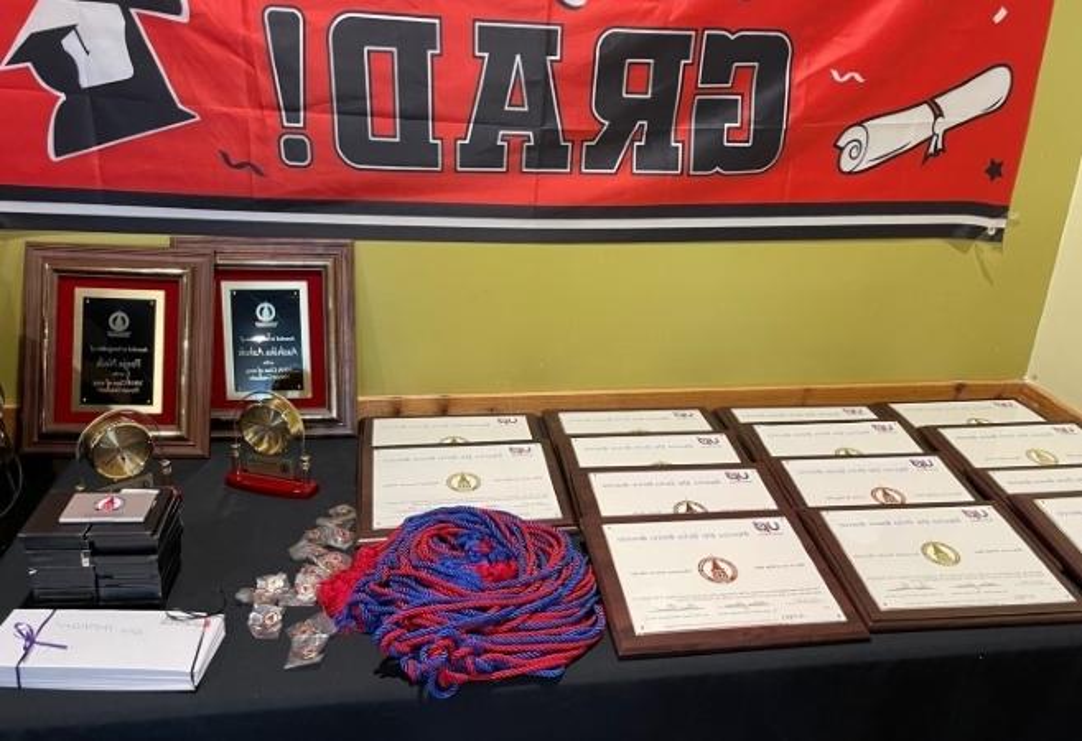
A ruler laid along the framed certificate located at <715, 587> would read about 0.29 meters.
The estimated distance from the white certificate paper located at <944, 557> to the framed certificate located at <715, 587> is 0.28 meters.
The overall length of the white certificate paper located at <944, 557> works out to 0.28 meters.
